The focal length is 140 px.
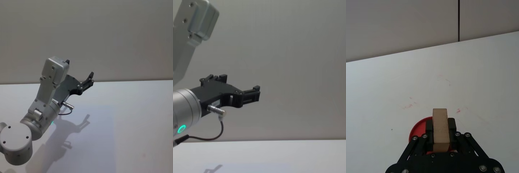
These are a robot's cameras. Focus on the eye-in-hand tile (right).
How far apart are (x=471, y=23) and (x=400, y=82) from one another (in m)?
0.237

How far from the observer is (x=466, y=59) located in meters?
0.328

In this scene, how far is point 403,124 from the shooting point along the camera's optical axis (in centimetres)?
22.4

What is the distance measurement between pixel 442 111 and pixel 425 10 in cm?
25.3

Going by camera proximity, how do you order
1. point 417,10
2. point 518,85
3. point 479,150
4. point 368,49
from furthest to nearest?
point 368,49 → point 417,10 → point 518,85 → point 479,150

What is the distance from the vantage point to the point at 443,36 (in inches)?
14.72

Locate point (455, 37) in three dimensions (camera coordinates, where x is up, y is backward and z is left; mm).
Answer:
(132, -383, -62)

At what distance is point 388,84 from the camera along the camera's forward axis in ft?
0.975

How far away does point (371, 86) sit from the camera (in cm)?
29.7

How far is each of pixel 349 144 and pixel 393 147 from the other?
0.221 ft

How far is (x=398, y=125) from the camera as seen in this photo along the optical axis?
0.733ft

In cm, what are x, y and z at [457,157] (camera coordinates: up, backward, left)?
(-5.4, -10.6, -1.9)

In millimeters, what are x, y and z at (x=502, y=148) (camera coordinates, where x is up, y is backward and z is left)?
(-79, -177, -89)

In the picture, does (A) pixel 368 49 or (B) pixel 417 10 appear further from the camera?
(A) pixel 368 49

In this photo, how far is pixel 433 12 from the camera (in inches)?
12.90

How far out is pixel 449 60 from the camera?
0.332 meters

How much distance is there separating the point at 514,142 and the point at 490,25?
309 millimetres

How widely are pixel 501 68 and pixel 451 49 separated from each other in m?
0.131

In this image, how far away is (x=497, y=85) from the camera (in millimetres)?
257

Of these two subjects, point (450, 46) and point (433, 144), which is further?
point (450, 46)

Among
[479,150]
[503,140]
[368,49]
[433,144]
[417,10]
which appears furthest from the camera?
[368,49]

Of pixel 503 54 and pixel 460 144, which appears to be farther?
pixel 503 54

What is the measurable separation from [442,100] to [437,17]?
0.680 feet
